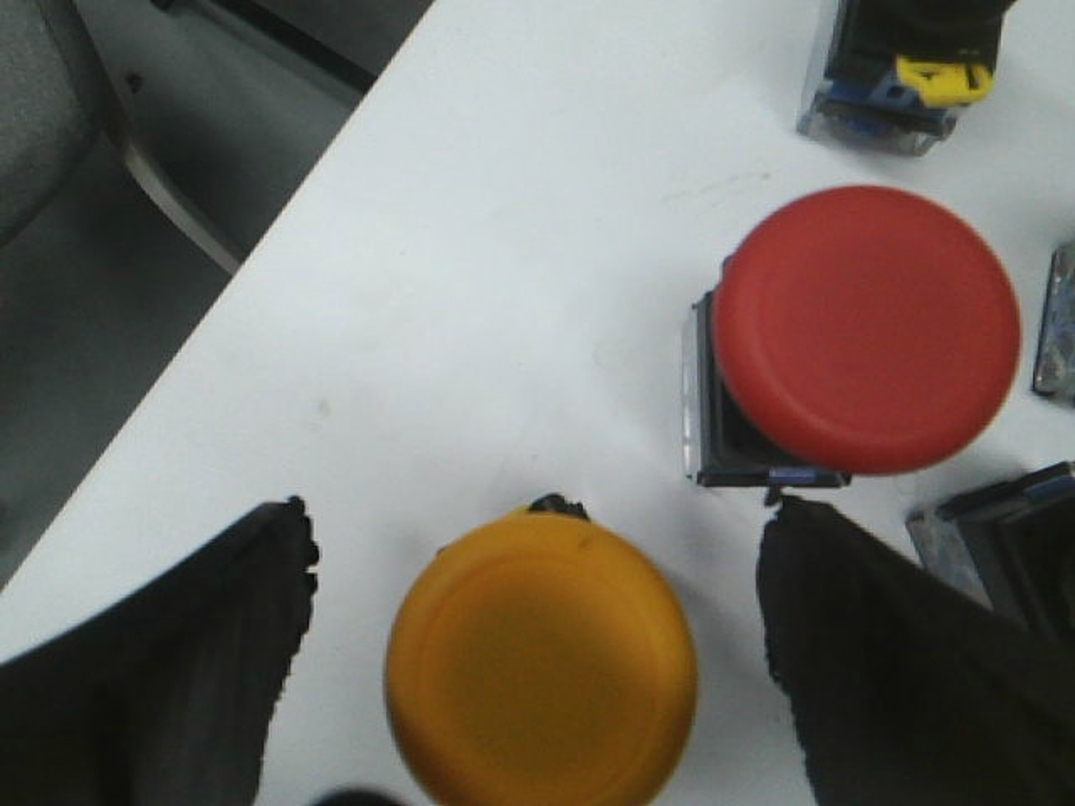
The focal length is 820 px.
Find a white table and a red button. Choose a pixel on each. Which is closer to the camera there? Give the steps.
White table: at (486, 251), depth ≈ 18.9 cm
Red button: at (865, 329), depth ≈ 10.5 cm
Depths: 10.5 < 18.9
Answer: red button
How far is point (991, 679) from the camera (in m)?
0.07
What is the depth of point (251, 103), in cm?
101.8
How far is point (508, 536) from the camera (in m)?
0.10
